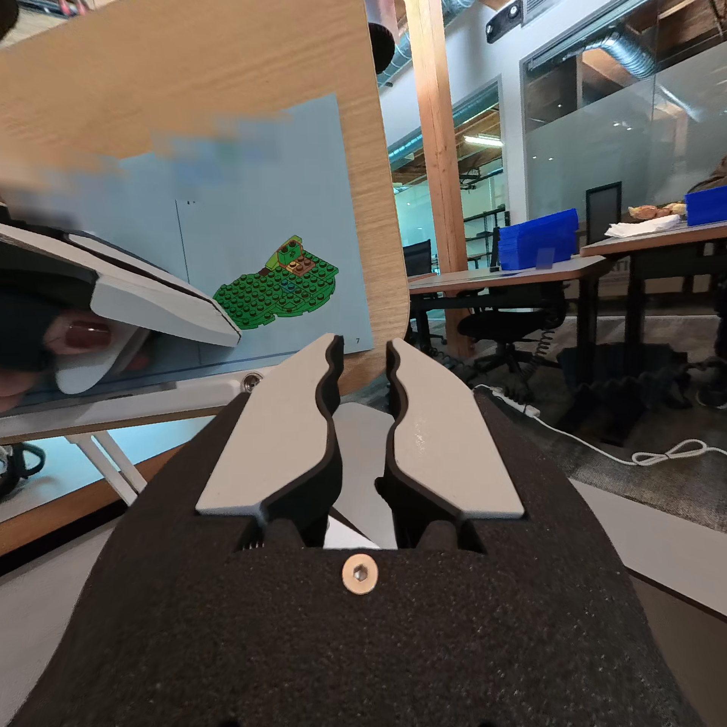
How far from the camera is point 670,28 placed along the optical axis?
2.359 metres

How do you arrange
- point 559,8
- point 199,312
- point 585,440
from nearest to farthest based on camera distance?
point 199,312
point 585,440
point 559,8

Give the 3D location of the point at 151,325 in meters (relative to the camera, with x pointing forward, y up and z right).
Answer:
(0.126, 0.016, -0.088)

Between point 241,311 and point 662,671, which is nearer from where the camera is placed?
point 662,671

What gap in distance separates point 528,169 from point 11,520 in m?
3.963

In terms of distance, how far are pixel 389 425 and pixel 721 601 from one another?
30.0 cm

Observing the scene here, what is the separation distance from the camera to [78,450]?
42.4 cm

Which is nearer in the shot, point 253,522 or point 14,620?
point 253,522

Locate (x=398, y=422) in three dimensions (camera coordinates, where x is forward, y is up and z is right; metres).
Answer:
(0.083, -0.016, 0.010)

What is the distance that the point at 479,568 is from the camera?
0.050m

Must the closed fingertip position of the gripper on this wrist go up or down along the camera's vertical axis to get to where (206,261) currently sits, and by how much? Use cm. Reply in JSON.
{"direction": "up", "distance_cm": 4.4}

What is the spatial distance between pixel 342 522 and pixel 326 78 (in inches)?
12.05

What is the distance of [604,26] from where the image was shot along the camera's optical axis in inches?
94.79

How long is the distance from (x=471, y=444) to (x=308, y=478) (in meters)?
0.041

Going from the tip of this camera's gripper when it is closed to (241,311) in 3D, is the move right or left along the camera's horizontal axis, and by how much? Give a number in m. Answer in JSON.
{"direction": "left", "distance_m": 0.064}

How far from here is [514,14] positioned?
261.3 cm

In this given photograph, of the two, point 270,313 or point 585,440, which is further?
point 585,440

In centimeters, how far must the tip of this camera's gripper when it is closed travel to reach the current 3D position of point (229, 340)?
6.6

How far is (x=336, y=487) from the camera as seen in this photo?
3.07 inches

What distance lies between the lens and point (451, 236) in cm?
242.3

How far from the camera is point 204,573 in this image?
49 mm

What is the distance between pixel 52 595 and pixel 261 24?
0.437 m

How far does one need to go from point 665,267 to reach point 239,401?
1.364 metres

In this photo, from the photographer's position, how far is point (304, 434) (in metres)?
0.079

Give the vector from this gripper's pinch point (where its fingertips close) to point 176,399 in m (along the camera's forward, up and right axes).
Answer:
(0.005, -0.028, -0.091)

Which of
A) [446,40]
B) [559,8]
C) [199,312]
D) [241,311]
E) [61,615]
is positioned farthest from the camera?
[446,40]

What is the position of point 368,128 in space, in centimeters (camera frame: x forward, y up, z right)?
(14.8, 11.4, 0.2)
